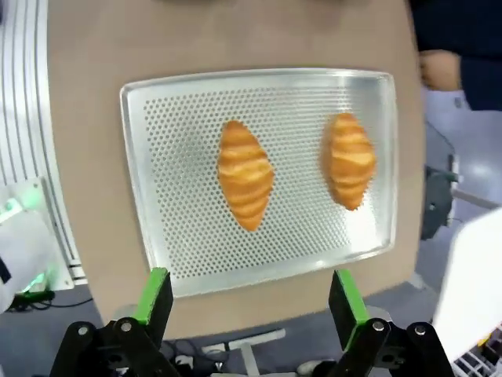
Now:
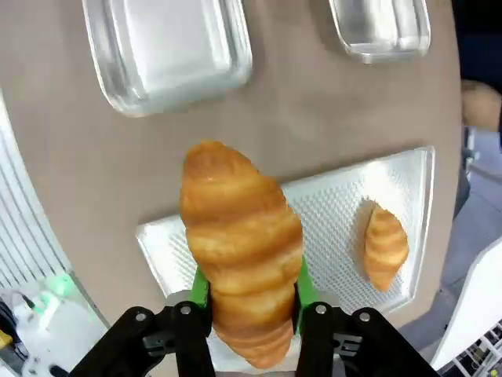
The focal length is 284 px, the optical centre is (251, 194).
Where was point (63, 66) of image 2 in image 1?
out of view
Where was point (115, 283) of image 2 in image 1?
[85, 148]
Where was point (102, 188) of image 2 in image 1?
[104, 51]
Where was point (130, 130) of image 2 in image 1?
[141, 11]
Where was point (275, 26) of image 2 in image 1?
out of view
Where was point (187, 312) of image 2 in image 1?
on the gripper
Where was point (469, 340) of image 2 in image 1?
[452, 347]
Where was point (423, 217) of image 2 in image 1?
[389, 144]
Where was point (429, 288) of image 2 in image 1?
[404, 244]
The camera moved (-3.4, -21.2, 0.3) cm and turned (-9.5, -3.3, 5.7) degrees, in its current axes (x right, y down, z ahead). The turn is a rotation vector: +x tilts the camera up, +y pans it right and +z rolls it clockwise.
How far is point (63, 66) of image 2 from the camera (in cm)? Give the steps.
In image 1: out of view, so can't triangulate
Depth ≈ 22.5 cm
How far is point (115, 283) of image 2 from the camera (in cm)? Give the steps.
In image 1: (85, 148)
Lens distortion: too large to triangulate
Depth ≈ 33.0 cm
